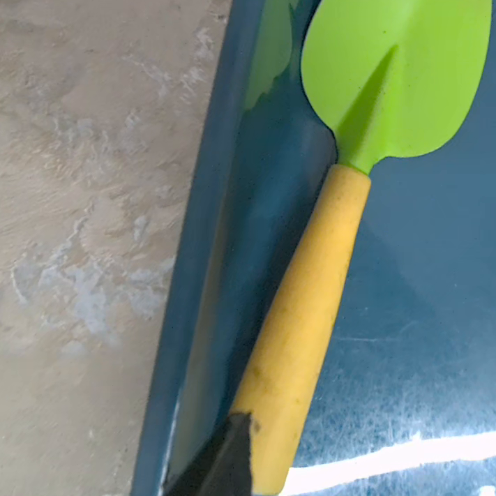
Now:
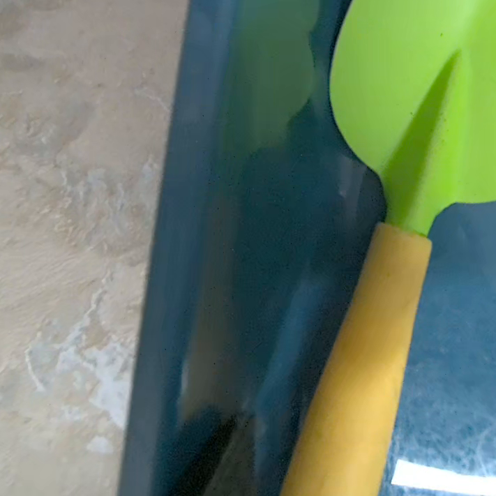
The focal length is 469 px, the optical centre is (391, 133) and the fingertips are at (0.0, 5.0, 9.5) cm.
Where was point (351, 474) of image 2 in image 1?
[306, 335]
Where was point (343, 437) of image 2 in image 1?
[302, 310]
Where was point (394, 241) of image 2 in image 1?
[344, 176]
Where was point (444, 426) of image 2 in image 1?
[372, 324]
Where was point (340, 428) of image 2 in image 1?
[300, 304]
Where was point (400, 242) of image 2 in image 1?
[348, 177]
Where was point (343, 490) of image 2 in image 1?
[300, 346]
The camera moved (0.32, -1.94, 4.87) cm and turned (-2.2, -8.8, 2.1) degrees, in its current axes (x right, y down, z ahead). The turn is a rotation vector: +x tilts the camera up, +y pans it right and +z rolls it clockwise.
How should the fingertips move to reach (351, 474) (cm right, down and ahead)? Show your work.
In image 1: (306, 335)
Lens distortion: small
Without the rotation = (306, 335) rotated by (2.2, 8.8, -2.1) degrees = (387, 313)
Parallax in y = 313 - 474 = -161 px
Pixels from centre = 313 - 133 = 180 px
Depth = (focal length * move down - pixels from centre * move ahead) / parallax = (469 * (-1.94) - 180 * 4.87) / (-161) = (-909.86 - 876.6) / (-161) = -1786.46 / (-161) = 11.1 cm
Right of the camera: about -0.9 cm
Down from the camera: about 7.6 cm
From the fingertips = (right, down, depth) - fingertips = (-0.9, 7.6, 11.1) - (0.0, 5.0, 9.5) = (-0.9, 2.6, 1.6) cm
Between the fingers? no
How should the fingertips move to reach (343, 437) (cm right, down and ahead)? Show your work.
In image 1: (302, 310)
Lens distortion: small
Without the rotation = (302, 310) rotated by (2.2, 8.8, -2.1) degrees = (382, 289)
Parallax in y = 289 - 437 = -148 px
Pixels from centre = 289 - 133 = 156 px
Depth = (focal length * move down - pixels from centre * move ahead) / parallax = (469 * (-1.94) - 156 * 4.87) / (-148) = (-909.86 - 759.72) / (-148) = -1669.58 / (-148) = 11.3 cm
Right of the camera: about -1.2 cm
Down from the camera: about 6.9 cm
From the fingertips = (right, down, depth) - fingertips = (-1.2, 6.9, 11.3) - (0.0, 5.0, 9.5) = (-1.2, 1.9, 1.8) cm
Between the fingers? no
